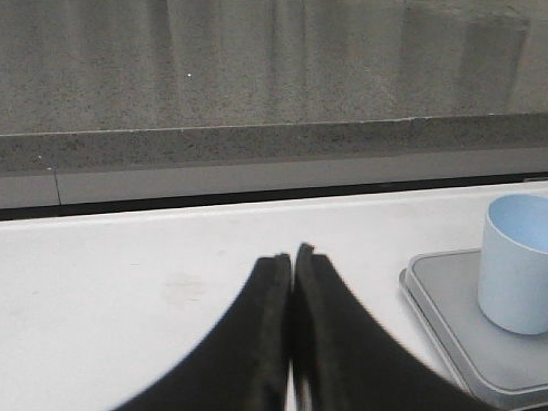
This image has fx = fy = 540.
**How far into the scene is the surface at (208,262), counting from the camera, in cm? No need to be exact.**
The camera is 52 cm from the surface at (208,262).

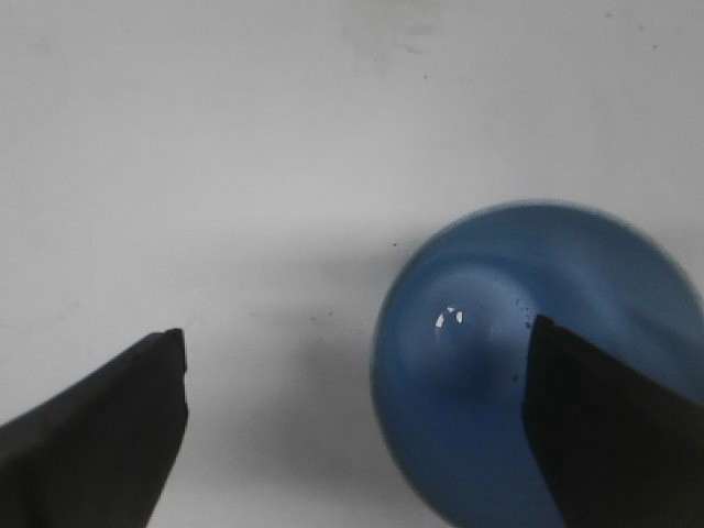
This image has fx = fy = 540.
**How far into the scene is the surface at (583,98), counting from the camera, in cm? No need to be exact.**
The camera is 20 cm from the surface at (583,98).

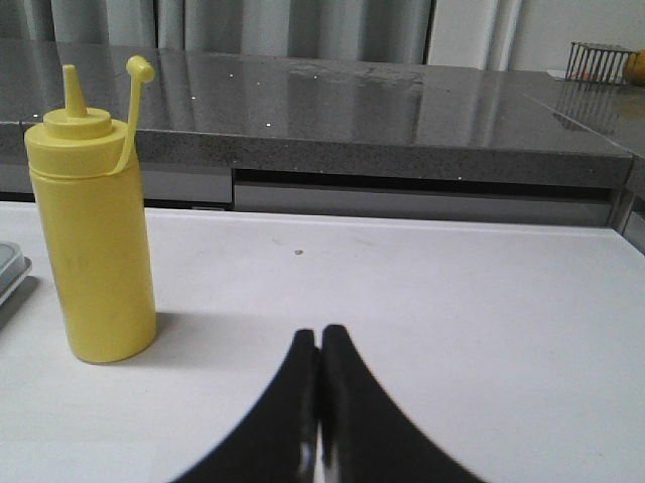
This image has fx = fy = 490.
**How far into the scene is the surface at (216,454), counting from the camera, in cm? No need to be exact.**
The camera is 7 cm from the surface at (216,454).

